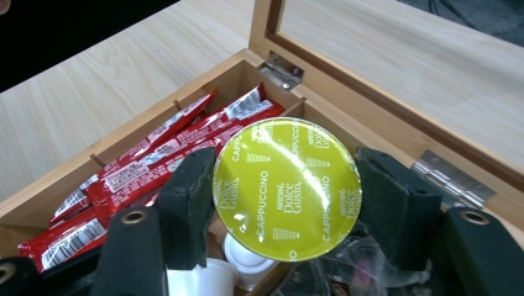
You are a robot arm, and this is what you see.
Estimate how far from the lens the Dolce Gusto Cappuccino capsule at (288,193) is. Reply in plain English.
The camera sees the Dolce Gusto Cappuccino capsule at (288,193) at a depth of 8.4 centimetres.
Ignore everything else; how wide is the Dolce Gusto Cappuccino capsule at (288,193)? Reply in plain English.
For the Dolce Gusto Cappuccino capsule at (288,193), the width is 4.7 centimetres.
